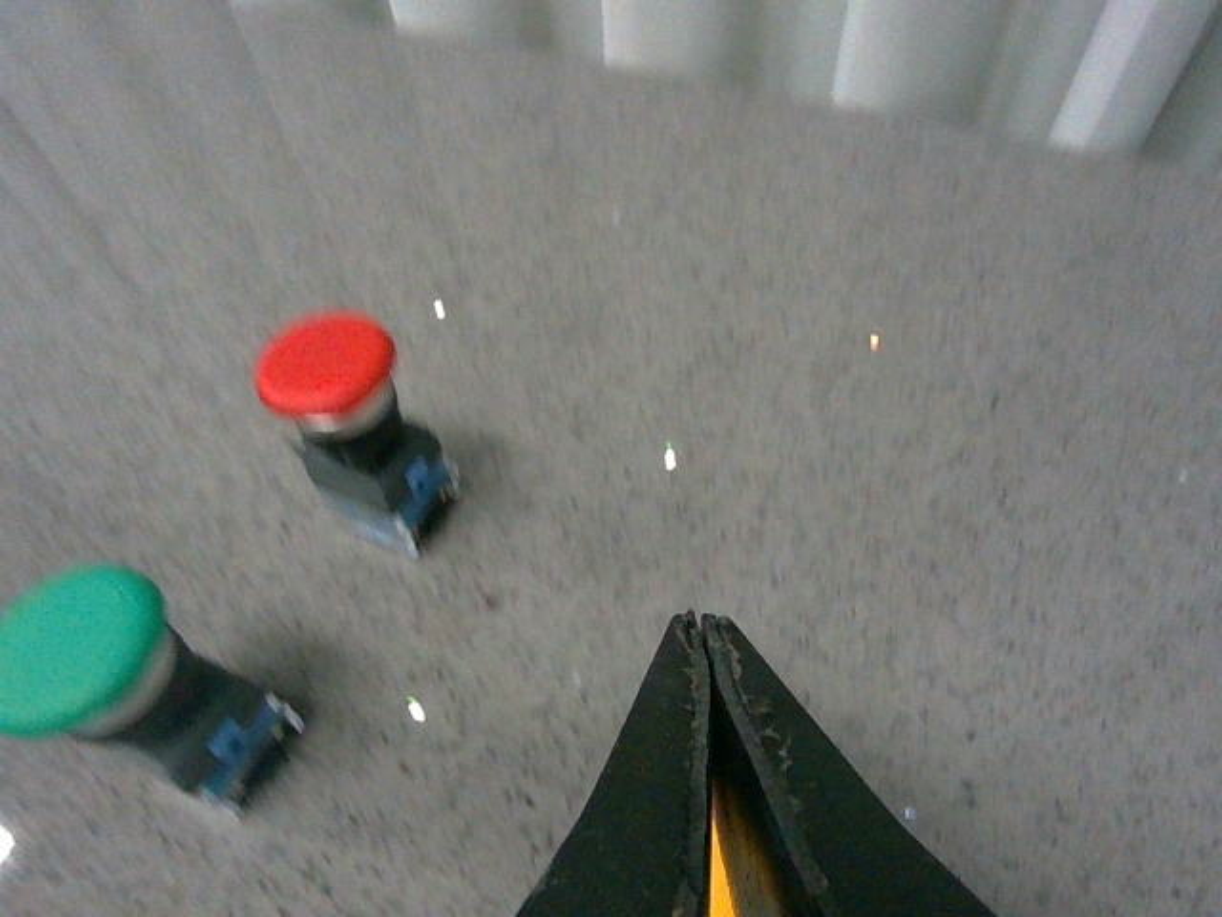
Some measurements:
Measuring each object's horizontal distance from the right edge of the image, which is closer, the red-capped button located at (x=329, y=362) or the green-capped button located at (x=83, y=631)?
1: the green-capped button 2: the red-capped button
2
If this photo were rotated a quarter turn clockwise, which part would the red-capped button located at (x=329, y=362) end up in, top or bottom?
1: top 2: bottom
1
Does dragging the green-capped button located at (x=83, y=631) leftward take it away from the middle of the image?
1: yes 2: no
1
With a gradient filter shading the upper part of the frame, which of the red-capped button located at (x=329, y=362) or the green-capped button located at (x=83, y=631) receives heavier shading?
1: the green-capped button 2: the red-capped button
2
